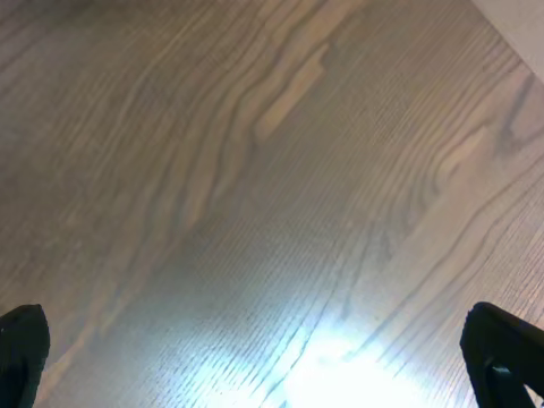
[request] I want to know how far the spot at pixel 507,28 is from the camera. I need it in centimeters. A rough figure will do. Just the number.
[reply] 40
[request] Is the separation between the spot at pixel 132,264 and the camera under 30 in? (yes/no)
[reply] yes
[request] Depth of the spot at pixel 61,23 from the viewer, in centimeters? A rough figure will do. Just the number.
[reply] 31
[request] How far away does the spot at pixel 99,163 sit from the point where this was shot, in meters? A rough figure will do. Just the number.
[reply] 0.32
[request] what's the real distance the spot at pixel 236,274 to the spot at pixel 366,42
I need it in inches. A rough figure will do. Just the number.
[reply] 11
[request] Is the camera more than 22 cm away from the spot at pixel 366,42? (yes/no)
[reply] yes
